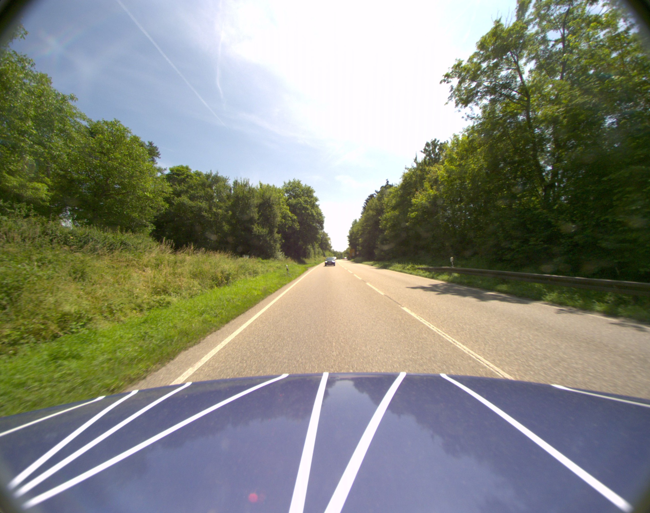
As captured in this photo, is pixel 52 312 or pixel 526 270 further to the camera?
pixel 526 270

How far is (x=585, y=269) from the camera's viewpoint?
9.28 meters

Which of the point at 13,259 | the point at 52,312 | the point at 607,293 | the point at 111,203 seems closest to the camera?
the point at 52,312

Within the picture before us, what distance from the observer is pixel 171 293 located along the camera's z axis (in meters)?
8.56

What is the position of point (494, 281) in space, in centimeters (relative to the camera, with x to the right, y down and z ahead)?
(728, 99, 987)

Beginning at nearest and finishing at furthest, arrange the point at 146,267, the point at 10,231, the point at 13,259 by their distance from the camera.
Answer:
the point at 13,259 < the point at 146,267 < the point at 10,231

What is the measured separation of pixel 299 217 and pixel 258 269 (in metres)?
29.0

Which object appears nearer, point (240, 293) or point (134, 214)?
point (240, 293)

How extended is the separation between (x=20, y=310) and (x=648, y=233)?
14935 millimetres

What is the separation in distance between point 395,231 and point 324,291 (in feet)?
80.1

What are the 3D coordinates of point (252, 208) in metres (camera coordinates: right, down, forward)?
(-10.08, -6.91, 31.16)

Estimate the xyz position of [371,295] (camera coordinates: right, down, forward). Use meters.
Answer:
(1.83, 1.47, 9.30)

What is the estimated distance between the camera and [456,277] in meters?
13.1

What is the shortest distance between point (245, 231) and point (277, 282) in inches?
816

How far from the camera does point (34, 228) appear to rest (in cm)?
1181

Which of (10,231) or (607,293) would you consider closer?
(607,293)

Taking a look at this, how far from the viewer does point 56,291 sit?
5.10m

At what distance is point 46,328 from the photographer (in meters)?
4.59

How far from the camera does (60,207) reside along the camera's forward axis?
2875 cm

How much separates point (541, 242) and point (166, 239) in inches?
1494

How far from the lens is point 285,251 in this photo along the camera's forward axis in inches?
1800

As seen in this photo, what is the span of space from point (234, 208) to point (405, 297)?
93.8 feet

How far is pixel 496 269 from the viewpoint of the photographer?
13268 millimetres
